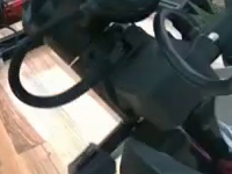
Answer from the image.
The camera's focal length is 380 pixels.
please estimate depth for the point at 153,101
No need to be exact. 10 in.
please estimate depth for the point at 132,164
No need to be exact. 4 in.
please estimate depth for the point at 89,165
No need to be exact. 11 in.
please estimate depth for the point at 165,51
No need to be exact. 10 in.
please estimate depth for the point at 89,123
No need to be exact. 20 in.
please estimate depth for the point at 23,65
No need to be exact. 27 in.
